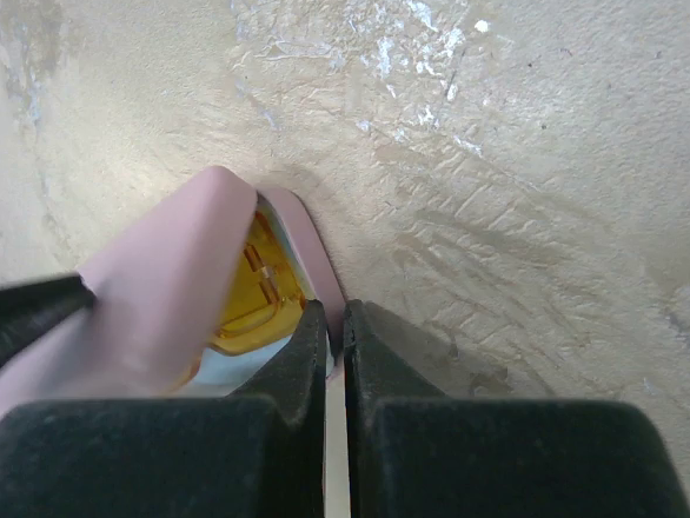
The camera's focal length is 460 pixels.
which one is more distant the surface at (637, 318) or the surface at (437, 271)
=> the surface at (437, 271)
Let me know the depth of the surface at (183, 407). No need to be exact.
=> 4 cm
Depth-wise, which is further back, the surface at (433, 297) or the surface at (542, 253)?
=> the surface at (433, 297)
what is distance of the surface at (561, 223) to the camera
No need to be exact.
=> 11 cm
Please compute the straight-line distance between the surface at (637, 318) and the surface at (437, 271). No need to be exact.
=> 5 cm
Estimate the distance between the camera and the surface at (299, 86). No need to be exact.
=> 15 cm
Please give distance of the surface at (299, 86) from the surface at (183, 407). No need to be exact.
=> 13 cm
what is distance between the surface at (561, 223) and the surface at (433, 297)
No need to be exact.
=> 4 cm
